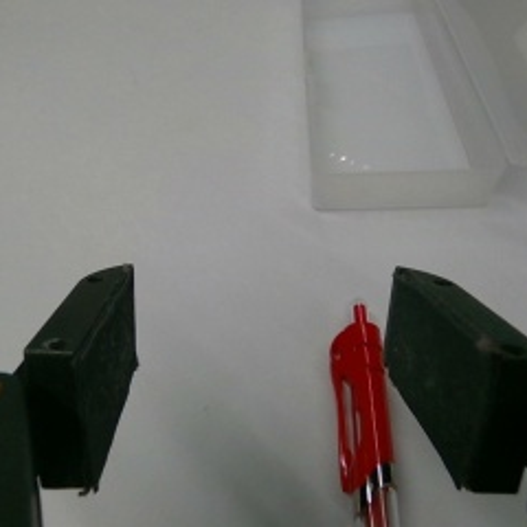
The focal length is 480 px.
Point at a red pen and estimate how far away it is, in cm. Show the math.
Location: (359, 374)
Opposite edges: (339, 417), (388, 414)
Apparent size = √((388 − 339)² + (417 − 414)²) = 49 px
Physical size ≈ 1.4 cm
Depth = focal length × physical size ÷ apparent size = 480 × 1.4 ÷ 49 = 13.7 cm
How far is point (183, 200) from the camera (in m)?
0.212
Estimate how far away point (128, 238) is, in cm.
20.2
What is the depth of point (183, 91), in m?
0.269
